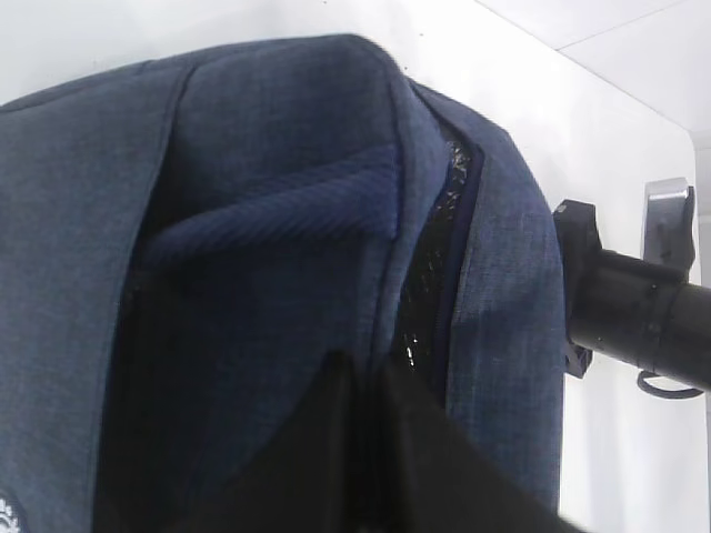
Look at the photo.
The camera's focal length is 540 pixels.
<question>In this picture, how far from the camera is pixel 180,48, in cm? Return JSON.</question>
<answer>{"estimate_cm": 30.2}</answer>
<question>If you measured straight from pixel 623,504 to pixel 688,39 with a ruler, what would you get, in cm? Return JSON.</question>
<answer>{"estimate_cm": 47.1}</answer>
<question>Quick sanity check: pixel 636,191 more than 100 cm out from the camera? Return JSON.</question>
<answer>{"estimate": false}</answer>
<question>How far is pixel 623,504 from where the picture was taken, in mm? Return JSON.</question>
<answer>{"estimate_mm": 568}</answer>
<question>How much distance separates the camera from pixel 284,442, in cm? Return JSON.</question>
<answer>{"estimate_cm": 8.2}</answer>
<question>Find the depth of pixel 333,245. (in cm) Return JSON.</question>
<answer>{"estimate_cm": 11.2}</answer>
